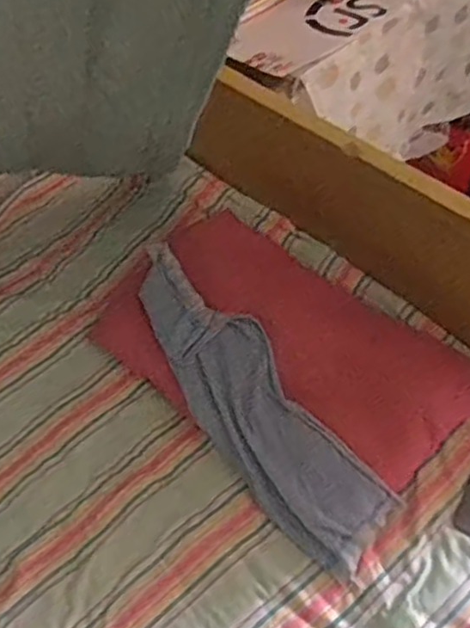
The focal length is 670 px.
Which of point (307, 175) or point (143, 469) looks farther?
point (307, 175)

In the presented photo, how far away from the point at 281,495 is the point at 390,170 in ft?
1.77

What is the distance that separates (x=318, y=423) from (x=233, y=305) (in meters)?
0.27

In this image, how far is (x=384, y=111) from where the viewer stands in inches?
58.52

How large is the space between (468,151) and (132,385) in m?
1.22

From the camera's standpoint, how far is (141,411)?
123.2 cm

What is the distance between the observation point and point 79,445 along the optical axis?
121.6cm

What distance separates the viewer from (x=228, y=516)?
1.12 m

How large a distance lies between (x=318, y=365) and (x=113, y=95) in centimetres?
54.8

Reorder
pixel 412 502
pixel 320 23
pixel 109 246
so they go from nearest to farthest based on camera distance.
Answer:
pixel 412 502, pixel 320 23, pixel 109 246

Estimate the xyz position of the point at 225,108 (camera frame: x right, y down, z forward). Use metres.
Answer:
(-0.019, -0.401, 1.332)

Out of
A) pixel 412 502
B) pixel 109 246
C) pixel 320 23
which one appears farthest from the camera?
pixel 109 246

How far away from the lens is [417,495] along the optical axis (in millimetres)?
1092

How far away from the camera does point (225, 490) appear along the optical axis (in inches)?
44.75

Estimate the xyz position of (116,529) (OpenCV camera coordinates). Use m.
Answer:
(-0.202, 0.366, 1.124)

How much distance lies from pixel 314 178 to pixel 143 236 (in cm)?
38.9

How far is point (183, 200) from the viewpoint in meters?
1.45

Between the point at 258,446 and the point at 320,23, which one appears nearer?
the point at 258,446

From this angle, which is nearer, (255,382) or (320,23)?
(255,382)

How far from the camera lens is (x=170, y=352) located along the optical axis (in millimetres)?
1212

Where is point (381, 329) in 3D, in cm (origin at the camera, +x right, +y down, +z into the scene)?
(25.4, 2.7, 116.7)

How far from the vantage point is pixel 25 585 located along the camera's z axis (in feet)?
3.54

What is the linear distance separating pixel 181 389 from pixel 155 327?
0.415 feet
